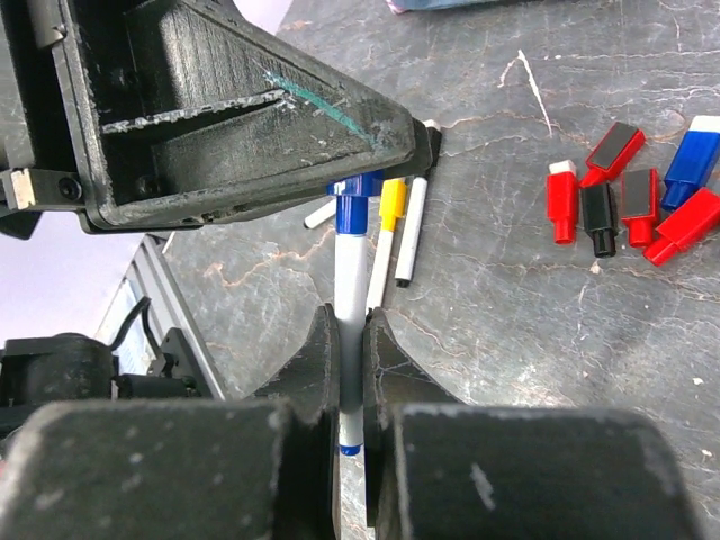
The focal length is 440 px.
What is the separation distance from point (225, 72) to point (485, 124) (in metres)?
0.197

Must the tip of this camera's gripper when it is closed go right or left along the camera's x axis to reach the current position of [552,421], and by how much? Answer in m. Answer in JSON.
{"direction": "right", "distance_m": 0.017}

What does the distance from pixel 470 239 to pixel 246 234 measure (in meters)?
0.248

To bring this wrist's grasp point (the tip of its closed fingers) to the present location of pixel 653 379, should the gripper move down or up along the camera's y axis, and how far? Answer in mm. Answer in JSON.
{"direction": "down", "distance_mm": 28}

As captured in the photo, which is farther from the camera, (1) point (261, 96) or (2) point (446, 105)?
(2) point (446, 105)

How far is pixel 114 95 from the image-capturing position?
0.115m

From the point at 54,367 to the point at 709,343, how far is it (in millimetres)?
380

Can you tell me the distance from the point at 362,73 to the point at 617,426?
1.257 ft

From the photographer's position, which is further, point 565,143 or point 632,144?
point 565,143

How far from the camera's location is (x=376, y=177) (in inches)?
4.61

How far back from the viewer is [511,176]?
0.817ft

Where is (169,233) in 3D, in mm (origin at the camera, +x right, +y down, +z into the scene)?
(-252, -50, 579)

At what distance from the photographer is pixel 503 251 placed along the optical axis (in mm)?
240

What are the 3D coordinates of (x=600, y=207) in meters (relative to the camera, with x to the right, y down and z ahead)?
(0.110, -0.029, 0.199)

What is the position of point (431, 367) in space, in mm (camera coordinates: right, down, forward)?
(41, 55, 251)

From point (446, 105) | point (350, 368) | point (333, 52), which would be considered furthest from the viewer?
point (333, 52)

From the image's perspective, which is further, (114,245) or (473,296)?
(114,245)

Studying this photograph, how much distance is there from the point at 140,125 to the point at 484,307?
18.7 centimetres

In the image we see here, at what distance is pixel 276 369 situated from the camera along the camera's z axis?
345 millimetres

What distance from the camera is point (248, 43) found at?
11.1cm

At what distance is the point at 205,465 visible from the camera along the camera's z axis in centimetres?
3.1

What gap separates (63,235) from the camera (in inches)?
21.84

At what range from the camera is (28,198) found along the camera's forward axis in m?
0.105

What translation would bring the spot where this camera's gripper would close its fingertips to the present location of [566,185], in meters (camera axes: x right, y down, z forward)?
(0.102, -0.059, 0.063)

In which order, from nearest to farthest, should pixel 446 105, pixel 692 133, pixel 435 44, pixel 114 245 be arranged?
pixel 692 133, pixel 446 105, pixel 435 44, pixel 114 245

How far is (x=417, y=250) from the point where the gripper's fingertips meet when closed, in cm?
14.0
